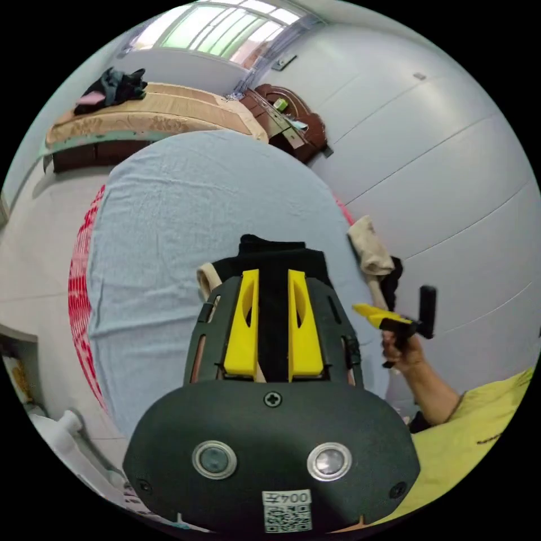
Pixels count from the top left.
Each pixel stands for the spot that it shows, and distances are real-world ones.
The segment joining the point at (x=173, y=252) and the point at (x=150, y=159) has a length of 10.8 in.
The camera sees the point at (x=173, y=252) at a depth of 9.1 in.
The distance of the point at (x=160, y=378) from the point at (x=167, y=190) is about 13.3 in.
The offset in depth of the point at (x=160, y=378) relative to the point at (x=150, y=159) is -3.7 in.
